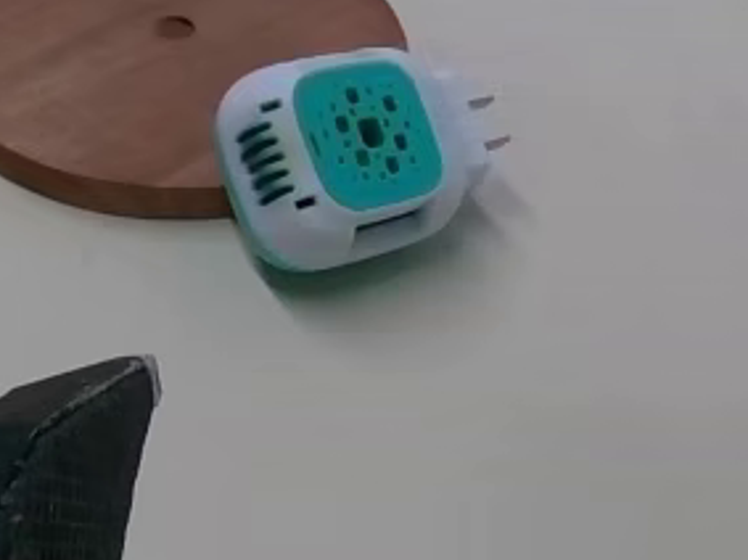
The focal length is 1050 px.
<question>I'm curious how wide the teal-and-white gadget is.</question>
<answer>Roughly 6.7 centimeters</answer>
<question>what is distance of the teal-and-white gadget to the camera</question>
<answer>Roughly 24.8 centimeters</answer>
